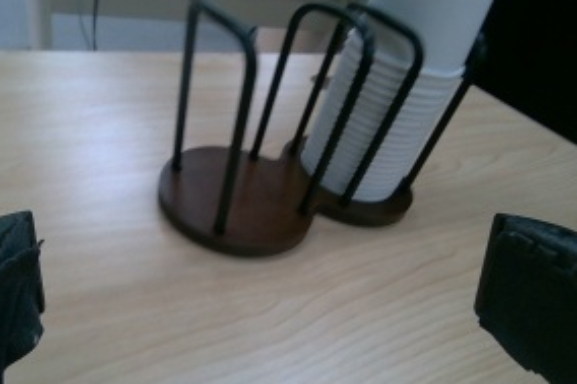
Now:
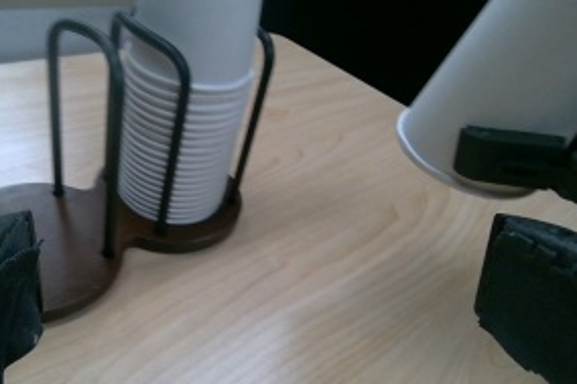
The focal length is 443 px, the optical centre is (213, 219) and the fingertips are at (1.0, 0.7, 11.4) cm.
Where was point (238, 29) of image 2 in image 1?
[470, 23]
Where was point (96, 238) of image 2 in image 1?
[289, 199]
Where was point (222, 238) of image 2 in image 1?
[394, 222]
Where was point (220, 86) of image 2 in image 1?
[440, 73]
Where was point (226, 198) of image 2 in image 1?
[400, 186]
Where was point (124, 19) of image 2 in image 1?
[365, 6]
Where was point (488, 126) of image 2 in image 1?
out of view
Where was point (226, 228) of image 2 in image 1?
[399, 213]
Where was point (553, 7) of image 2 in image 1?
out of view
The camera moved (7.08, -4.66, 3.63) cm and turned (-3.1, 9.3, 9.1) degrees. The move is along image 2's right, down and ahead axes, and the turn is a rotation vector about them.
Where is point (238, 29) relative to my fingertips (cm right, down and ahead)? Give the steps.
In image 1: (470, 23)
Lens distortion: small
Without the rotation = (470, 23) rotated by (3.1, -9.3, -9.1) degrees = (354, -23)
Parallax in x = 354 - 238 = 116 px
Pixels from centre = 354 - 213 = 141 px
Depth = (focal length · move right - pixels from centre · move ahead) / parallax = (443 · 7.08 - 141 · 3.63) / 116 = (3136.44 - 511.83) / 116 = 2624.61 / 116 = 22.6 cm
Right of the camera = (x - centre x) · depth / focal length = (238 - 213) · 22.6 / 443 = 1.3 cm
Down from the camera = (y - centre y) · depth / focal length = (29 - 219) · 22.6 / 443 = -9.7 cm
Offset = (right, down, depth) - fingertips = (1.3, -9.7, 22.6) - (1.0, 0.7, 11.4) = (0.3, -10.4, 11.2) cm
Is that point where the fingertips would close? no
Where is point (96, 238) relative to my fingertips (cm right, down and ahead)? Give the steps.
In image 1: (289, 199)
Lens distortion: small
Without the rotation = (289, 199) rotated by (3.1, -9.3, -9.1) degrees = (211, 169)
Parallax in x = 211 - 96 = 115 px
Pixels from centre = 211 - 213 = -2 px
Depth = (focal length · move right - pixels from centre · move ahead) / parallax = (443 · 7.08 - (-2) · 3.63) / 115 = (3136.44 - (-7.26)) / 115 = 3143.7 / 115 = 27.3 cm
Right of the camera = (x - centre x) · depth / focal length = (96 - 213) · 27.3 / 443 = -7.2 cm
Down from the camera = (y - centre y) · depth / focal length = (238 - 219) · 27.3 / 443 = 1.2 cm
Offset = (right, down, depth) - fingertips = (-7.2, 1.2, 27.3) - (1.0, 0.7, 11.4) = (-8.2, 0.5, 15.9) cm
Is that point where the fingertips would close? no
